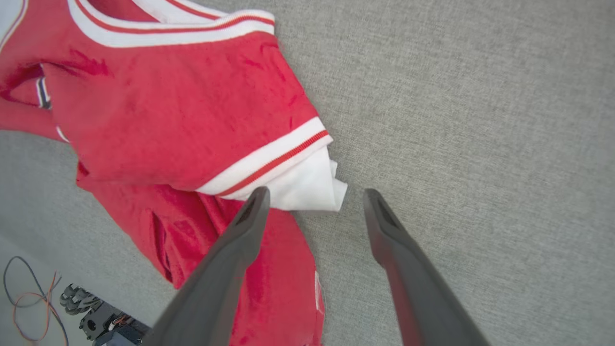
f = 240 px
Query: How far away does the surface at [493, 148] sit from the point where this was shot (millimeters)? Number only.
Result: 136
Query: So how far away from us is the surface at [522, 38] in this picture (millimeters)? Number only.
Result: 131
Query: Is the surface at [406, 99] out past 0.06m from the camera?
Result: Yes
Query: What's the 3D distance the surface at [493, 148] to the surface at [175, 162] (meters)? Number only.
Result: 0.178
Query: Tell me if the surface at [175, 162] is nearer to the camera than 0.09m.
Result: No
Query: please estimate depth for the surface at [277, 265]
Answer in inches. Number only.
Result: 5.8
